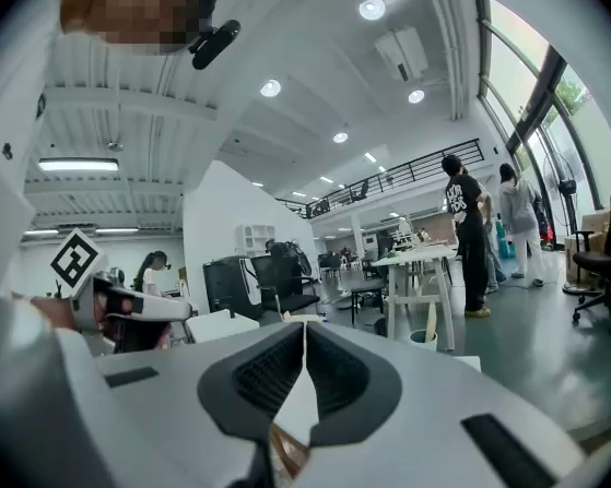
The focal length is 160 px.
In camera coordinates, pixel (424, 171) has a depth of 14.2 ft.
The camera depth at pixel (226, 212) is 11.0 ft.
Pixel (341, 191) appears at a camera distance of 22.3 ft.
